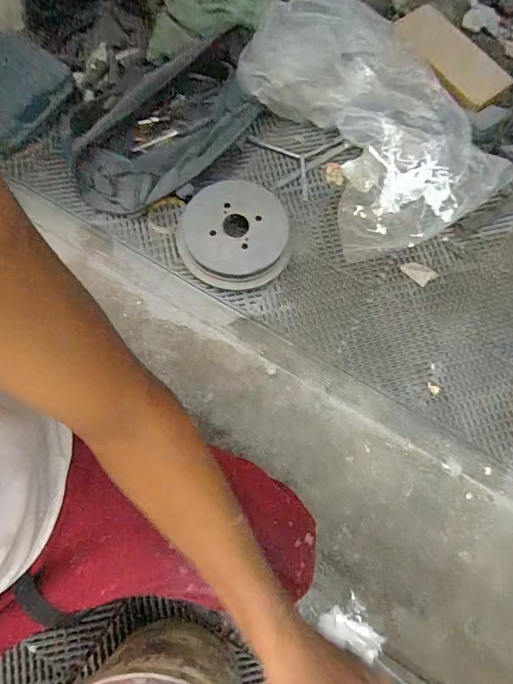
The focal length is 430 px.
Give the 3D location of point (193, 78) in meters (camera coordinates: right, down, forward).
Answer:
(-0.140, -0.572, 1.011)

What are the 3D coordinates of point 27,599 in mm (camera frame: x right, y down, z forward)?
(-247, 279, 437)

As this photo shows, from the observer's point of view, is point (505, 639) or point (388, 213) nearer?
point (505, 639)

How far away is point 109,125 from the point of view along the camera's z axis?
1016 mm

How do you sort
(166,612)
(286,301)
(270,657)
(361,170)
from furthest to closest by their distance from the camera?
(361,170)
(286,301)
(166,612)
(270,657)

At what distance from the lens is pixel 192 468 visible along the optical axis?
0.352 meters

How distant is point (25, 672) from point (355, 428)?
735 millimetres

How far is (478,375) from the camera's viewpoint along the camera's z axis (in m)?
0.901

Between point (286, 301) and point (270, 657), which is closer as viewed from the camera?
point (270, 657)

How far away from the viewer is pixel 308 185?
3.443 ft

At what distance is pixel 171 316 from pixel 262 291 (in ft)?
0.657

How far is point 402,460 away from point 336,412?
0.532 feet

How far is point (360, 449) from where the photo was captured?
2.778 ft

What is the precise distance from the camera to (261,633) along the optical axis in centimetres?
33.1

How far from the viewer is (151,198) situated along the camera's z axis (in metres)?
0.959

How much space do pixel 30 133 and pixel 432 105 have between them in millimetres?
866

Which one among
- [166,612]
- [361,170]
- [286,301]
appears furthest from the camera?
[361,170]

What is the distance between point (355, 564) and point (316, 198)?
78.5 cm

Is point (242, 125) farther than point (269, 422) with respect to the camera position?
Yes

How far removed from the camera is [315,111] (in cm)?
101.3

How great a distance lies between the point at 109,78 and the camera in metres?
1.045

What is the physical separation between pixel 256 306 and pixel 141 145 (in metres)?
0.465

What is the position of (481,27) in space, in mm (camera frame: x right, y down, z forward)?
(575, -791, 1194)
